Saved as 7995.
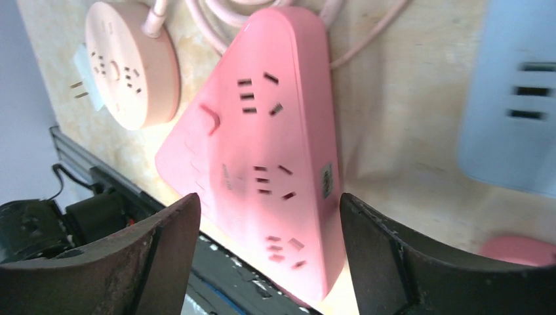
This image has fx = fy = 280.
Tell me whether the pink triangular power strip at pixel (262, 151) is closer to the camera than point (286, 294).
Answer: yes
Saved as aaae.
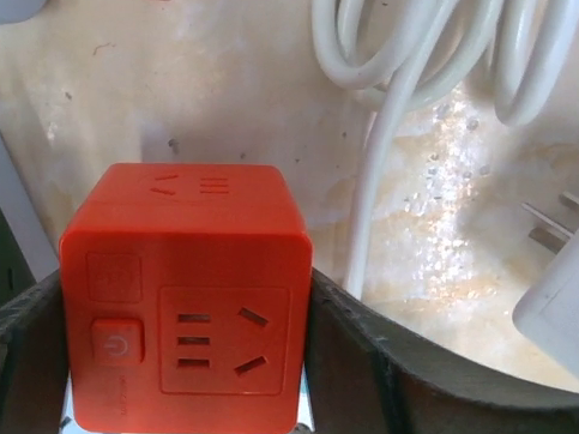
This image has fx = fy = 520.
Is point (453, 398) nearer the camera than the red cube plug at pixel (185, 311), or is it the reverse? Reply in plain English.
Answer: Point (453, 398) is closest.
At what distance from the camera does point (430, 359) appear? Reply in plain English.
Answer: That's 3.6 inches.
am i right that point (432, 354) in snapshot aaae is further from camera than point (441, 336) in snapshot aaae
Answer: no
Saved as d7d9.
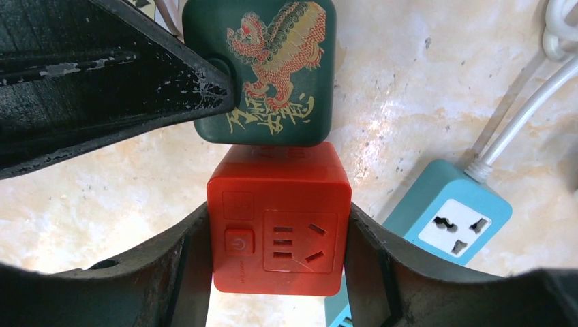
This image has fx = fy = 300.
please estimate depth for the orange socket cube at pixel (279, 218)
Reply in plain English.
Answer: The orange socket cube at pixel (279, 218) sits about 4.7 inches away.
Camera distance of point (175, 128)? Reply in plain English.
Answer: Roughly 8.3 inches.
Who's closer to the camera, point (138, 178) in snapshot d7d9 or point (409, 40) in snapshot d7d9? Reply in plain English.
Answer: Pretty sure it's point (409, 40) in snapshot d7d9.
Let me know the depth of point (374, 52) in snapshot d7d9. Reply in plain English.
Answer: Approximately 7.1 inches.
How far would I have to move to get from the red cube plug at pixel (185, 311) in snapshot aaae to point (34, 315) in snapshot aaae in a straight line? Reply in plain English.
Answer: I'd say 1.3 inches.
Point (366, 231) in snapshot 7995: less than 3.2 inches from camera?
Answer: no
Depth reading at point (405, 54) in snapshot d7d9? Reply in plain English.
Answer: About 7.1 inches.
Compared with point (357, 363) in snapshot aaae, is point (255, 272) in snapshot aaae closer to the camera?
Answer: no
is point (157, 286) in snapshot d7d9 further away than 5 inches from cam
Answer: no
